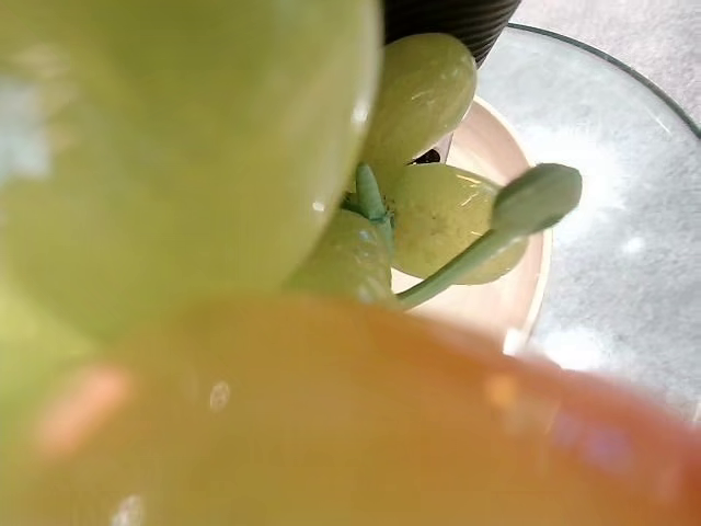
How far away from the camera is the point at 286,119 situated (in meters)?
0.070

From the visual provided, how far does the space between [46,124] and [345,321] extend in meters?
0.070

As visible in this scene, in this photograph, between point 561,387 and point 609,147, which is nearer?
point 561,387

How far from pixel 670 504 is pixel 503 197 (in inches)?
2.72

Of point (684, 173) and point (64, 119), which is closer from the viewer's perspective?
point (64, 119)

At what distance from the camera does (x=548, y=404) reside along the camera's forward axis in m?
0.067

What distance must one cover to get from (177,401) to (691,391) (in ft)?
2.020

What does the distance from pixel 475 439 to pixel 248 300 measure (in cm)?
4.9

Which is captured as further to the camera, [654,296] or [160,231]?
[654,296]

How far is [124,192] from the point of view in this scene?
0.226ft

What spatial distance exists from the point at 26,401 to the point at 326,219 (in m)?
0.069

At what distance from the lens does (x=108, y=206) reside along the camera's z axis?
68 mm

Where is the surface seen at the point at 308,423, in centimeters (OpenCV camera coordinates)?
(-0.4, 2.5, 5.9)

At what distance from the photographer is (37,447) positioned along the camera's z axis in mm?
60

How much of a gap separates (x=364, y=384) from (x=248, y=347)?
0.074 feet

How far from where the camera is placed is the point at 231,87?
0.067 meters

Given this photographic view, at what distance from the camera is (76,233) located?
0.219 feet

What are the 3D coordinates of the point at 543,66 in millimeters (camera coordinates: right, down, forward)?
(416, -427, 680)

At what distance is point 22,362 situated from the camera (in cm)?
6.8

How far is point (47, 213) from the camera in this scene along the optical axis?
0.217ft

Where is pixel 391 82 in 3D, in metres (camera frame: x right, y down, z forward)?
(0.013, -0.045, 0.077)
